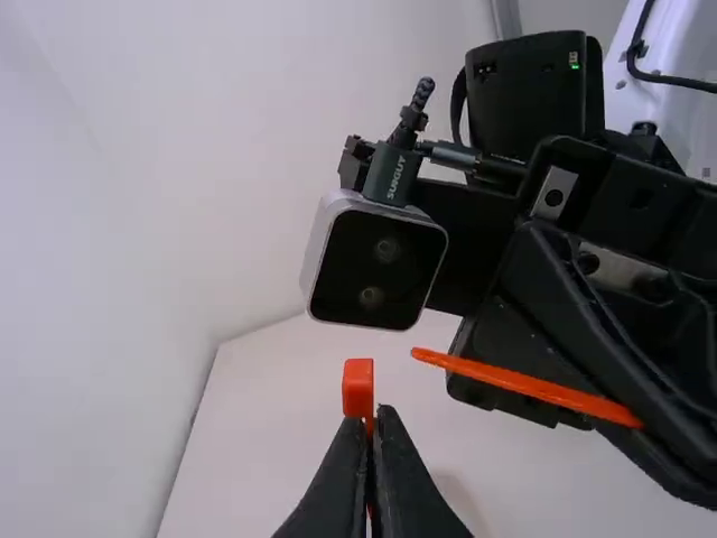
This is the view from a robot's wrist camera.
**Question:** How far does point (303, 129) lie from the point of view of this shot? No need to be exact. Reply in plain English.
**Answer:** The camera's distance to point (303, 129) comes out to 851 millimeters.

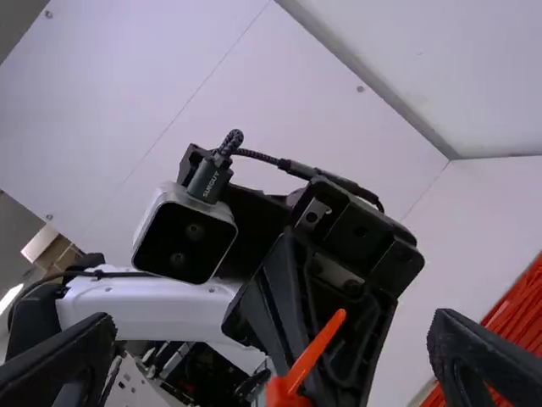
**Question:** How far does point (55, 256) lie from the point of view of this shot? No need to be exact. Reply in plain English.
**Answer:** The camera's distance to point (55, 256) comes out to 2567 millimeters.

